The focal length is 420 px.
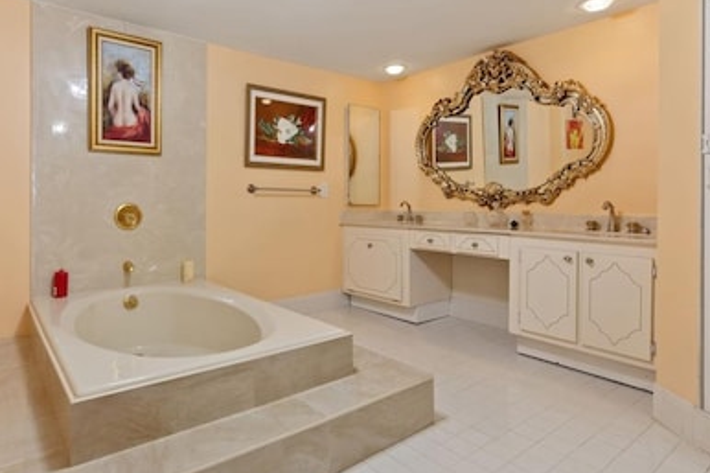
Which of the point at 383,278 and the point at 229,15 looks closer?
the point at 229,15

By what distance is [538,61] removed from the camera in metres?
3.28

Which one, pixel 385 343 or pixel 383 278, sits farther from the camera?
pixel 383 278

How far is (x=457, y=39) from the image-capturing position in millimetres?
3225

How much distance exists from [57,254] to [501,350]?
3.00 m

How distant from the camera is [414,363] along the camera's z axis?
2.77m

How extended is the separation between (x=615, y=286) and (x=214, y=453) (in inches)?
88.6

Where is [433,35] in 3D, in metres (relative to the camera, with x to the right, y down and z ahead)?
(0.53, -1.47, 3.12)

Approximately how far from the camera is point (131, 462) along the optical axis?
1.27 metres

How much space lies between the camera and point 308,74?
144 inches

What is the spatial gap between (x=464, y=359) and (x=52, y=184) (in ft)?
9.32

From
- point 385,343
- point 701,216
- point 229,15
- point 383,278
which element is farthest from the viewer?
point 383,278

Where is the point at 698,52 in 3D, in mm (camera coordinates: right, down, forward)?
(1374, -776, 1983)

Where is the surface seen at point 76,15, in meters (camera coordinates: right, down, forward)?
(-1.78, -1.41, 2.31)

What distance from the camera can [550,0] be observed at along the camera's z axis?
2.67 m

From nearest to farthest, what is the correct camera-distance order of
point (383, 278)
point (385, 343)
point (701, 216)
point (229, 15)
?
1. point (701, 216)
2. point (229, 15)
3. point (385, 343)
4. point (383, 278)

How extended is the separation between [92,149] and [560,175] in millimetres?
3206

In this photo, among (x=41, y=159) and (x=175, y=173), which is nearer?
(x=41, y=159)

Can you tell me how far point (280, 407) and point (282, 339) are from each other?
28cm

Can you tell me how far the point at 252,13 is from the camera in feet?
8.32

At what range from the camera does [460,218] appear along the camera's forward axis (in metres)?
3.77

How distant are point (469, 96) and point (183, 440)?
327 centimetres

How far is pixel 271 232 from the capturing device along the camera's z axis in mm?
3518
